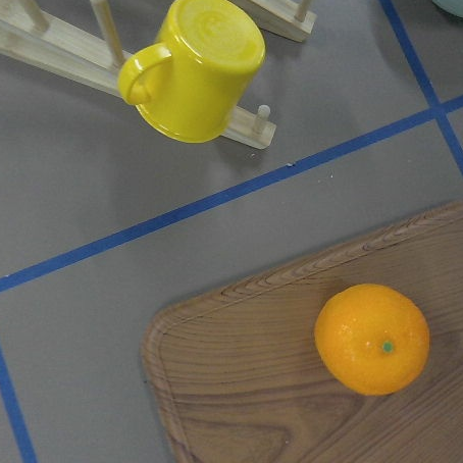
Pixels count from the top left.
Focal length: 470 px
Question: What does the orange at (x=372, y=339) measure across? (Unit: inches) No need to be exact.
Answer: 3

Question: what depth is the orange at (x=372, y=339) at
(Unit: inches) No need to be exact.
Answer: 12

